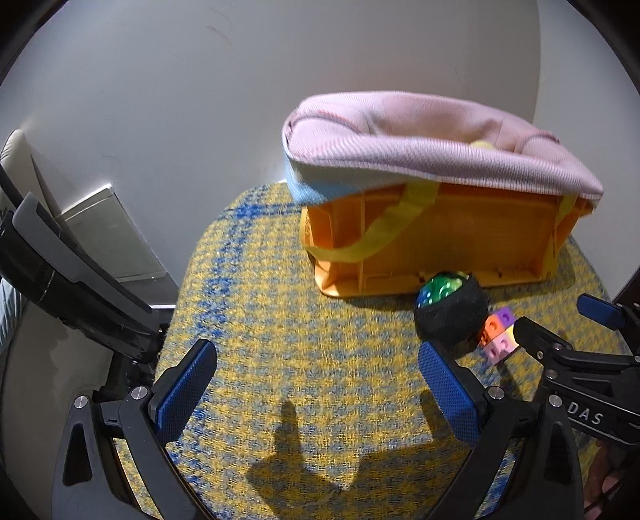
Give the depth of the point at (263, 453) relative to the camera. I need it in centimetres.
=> Close to 14.2 centimetres.
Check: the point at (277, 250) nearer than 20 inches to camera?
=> Yep.
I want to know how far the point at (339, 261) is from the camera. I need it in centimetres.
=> 20.1 centimetres, roughly.
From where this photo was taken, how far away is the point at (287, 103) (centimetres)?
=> 32.0 centimetres from the camera.
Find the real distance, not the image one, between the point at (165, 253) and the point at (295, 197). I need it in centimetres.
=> I get 57.8 centimetres.
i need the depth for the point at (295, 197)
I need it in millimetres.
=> 148 millimetres.
